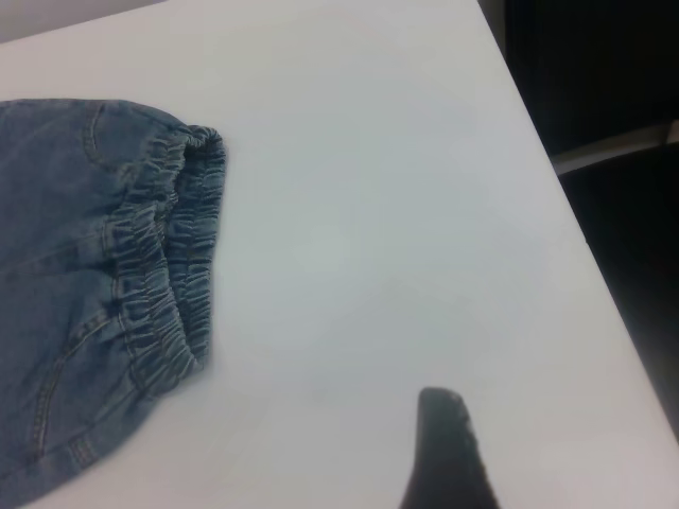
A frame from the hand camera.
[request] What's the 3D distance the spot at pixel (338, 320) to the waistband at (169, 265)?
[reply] 14.2 centimetres
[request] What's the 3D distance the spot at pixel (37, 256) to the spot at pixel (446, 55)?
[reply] 38.1 centimetres
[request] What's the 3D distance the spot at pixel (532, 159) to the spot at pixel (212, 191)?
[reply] 25.6 centimetres
